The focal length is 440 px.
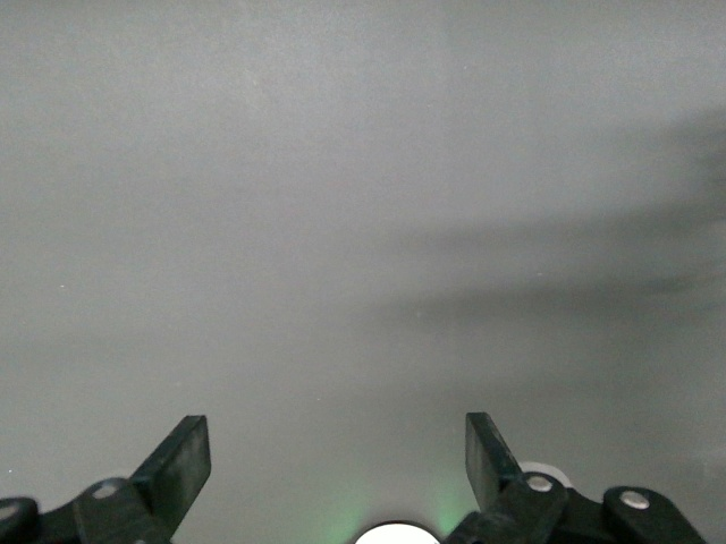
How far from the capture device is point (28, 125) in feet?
1.642

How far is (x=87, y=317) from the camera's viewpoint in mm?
574

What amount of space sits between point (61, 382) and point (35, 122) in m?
0.344

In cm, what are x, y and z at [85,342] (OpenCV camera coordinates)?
(-37.7, 8.9, 58.6)

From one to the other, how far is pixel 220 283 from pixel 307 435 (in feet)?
0.816

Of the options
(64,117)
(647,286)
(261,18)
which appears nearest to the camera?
(261,18)

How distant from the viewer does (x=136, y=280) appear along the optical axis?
0.556 meters

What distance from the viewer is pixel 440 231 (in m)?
0.526

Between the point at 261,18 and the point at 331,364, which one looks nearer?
the point at 261,18

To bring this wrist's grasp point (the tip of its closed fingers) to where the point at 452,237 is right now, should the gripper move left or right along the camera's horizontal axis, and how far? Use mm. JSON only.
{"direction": "right", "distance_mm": 113}

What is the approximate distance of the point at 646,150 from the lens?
0.491 metres

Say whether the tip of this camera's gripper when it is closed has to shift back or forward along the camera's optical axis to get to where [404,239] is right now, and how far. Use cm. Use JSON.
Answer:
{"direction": "forward", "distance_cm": 36.6}

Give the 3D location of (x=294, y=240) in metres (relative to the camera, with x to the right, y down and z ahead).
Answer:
(-0.088, -0.044, 0.535)

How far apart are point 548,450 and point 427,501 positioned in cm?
19.3

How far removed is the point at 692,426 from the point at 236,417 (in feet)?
2.073

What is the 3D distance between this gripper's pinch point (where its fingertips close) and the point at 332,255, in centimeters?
38.6

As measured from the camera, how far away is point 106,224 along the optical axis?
53.5cm

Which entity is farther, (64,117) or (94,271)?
(94,271)

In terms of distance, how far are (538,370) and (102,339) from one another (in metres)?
0.581

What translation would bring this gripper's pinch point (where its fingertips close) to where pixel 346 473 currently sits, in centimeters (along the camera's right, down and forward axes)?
(-1.9, 22.5, 47.7)

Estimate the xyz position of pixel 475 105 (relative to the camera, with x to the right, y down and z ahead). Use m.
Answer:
(0.120, -0.188, 0.482)

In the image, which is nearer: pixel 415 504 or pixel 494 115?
pixel 494 115

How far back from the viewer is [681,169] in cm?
49.6

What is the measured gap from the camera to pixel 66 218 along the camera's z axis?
53.3 cm

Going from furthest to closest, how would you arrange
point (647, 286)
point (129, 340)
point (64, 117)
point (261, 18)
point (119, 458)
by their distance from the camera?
point (119, 458)
point (129, 340)
point (647, 286)
point (64, 117)
point (261, 18)

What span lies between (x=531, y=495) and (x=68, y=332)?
64.9 cm

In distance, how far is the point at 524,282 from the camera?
0.543 metres
